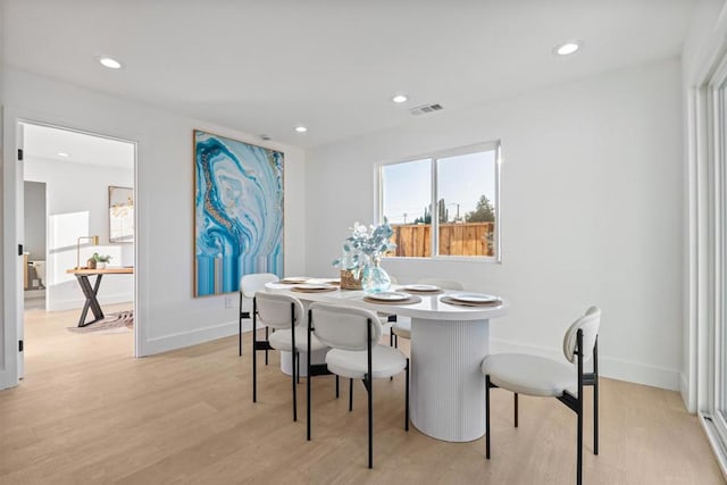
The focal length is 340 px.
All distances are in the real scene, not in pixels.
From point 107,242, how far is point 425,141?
5884 millimetres

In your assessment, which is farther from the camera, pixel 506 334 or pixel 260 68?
pixel 506 334

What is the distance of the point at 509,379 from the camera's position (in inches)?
64.5

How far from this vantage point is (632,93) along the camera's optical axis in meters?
2.69

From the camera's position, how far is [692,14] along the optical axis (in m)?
2.08

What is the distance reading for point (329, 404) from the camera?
7.76 feet

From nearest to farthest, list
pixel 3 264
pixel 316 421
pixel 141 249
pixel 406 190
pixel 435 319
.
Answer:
1. pixel 435 319
2. pixel 316 421
3. pixel 3 264
4. pixel 141 249
5. pixel 406 190

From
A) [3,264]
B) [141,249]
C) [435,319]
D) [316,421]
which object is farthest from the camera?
[141,249]

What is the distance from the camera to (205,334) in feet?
12.7

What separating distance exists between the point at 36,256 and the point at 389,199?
6.84 m

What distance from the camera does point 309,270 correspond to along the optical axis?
16.5 feet

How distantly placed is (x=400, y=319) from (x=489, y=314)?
1.15 m

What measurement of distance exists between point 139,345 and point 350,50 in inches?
129

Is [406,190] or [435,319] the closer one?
[435,319]

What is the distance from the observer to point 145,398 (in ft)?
8.15

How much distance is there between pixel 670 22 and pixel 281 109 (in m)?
3.09

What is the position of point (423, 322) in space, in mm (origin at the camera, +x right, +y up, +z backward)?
(352, -469, -2027)

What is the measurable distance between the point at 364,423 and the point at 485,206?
7.92 feet

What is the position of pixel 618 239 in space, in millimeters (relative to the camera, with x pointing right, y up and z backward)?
(2045, 27, -2756)

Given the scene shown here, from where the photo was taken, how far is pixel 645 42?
7.72 feet

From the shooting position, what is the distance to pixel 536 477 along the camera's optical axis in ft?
5.33

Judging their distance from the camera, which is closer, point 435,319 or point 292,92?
point 435,319

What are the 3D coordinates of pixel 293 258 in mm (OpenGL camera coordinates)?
(-1007, -229, -4957)
